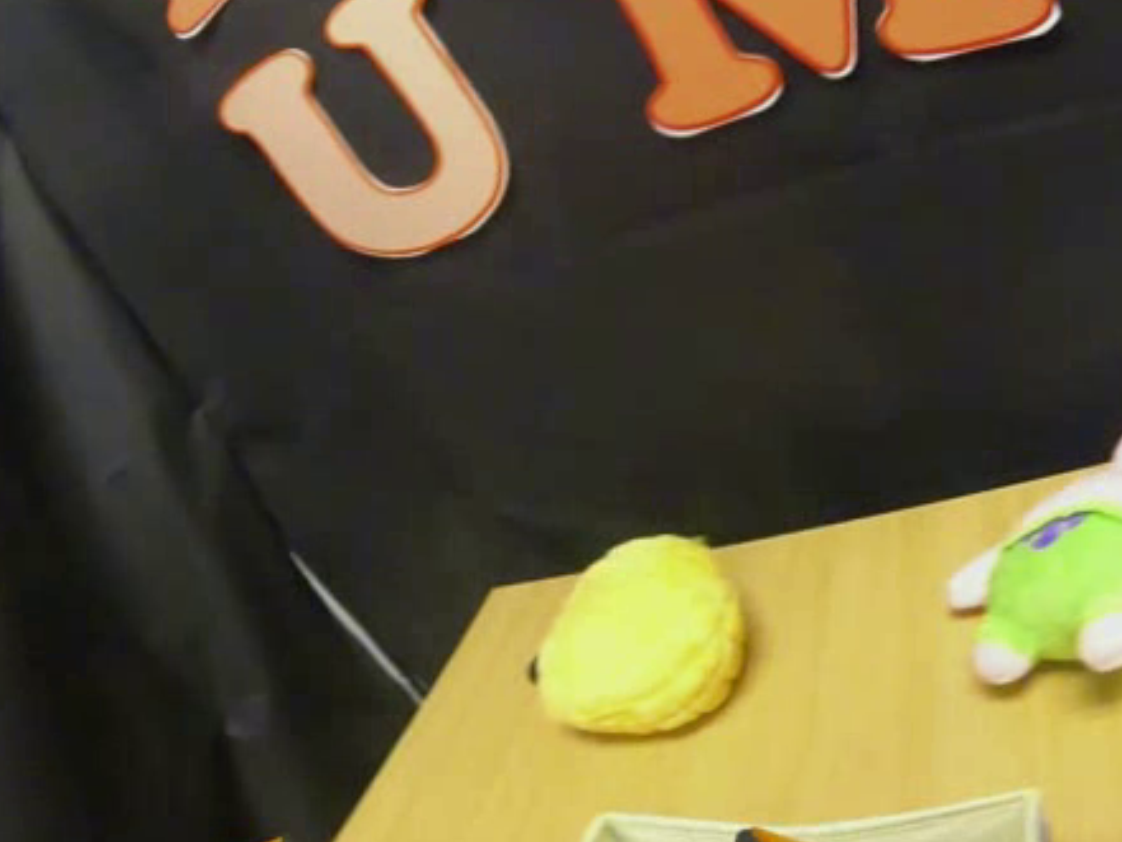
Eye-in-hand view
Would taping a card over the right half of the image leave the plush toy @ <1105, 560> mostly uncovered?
no
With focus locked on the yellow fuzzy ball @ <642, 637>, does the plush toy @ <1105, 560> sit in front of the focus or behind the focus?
in front of the focus
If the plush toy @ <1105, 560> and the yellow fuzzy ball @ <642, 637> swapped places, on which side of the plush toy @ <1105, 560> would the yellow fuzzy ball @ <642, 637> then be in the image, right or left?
right
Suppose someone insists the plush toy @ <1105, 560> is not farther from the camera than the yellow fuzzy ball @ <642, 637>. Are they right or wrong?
right
